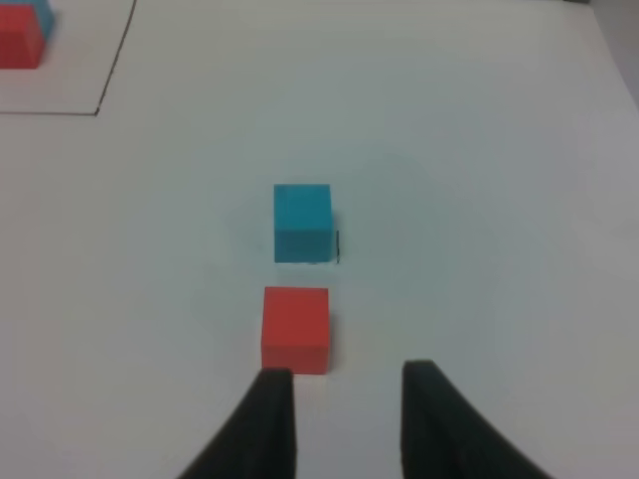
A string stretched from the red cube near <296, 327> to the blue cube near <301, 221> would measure 82 millimeters.
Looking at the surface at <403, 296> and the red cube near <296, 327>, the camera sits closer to the red cube near <296, 327>.
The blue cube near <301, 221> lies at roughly 417 millimeters from the camera.
